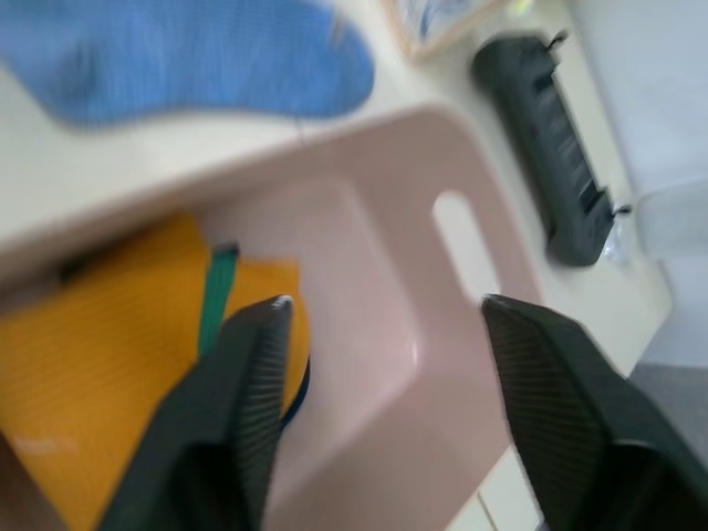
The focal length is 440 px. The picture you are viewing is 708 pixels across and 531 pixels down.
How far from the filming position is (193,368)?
69 mm

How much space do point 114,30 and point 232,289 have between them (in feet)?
0.441

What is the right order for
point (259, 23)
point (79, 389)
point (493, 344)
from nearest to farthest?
point (493, 344) < point (79, 389) < point (259, 23)

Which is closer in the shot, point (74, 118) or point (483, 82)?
point (74, 118)

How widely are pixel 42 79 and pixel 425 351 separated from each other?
0.244 meters

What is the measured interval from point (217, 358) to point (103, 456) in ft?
0.297

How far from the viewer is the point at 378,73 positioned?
29.3cm

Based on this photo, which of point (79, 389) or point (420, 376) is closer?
point (79, 389)

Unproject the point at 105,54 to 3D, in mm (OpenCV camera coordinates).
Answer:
(-109, -92, 188)

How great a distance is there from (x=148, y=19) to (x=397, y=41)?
0.172 m

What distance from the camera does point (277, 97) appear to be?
243mm

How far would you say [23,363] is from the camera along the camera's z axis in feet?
0.400

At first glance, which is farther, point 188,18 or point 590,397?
point 188,18

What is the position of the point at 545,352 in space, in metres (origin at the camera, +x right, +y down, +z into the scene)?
(0.032, 0.015, 0.072)

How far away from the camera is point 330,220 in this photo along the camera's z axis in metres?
0.260

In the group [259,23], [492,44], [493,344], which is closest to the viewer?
[493,344]

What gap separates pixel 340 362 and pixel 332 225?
0.267ft

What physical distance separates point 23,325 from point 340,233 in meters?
0.168

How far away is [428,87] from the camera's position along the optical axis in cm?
32.2

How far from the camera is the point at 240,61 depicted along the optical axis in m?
0.230

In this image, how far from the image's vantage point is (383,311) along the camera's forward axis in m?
0.275

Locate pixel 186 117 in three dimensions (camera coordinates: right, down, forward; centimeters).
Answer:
(-8.3, -7.3, 21.5)

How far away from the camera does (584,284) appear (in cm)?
43.0
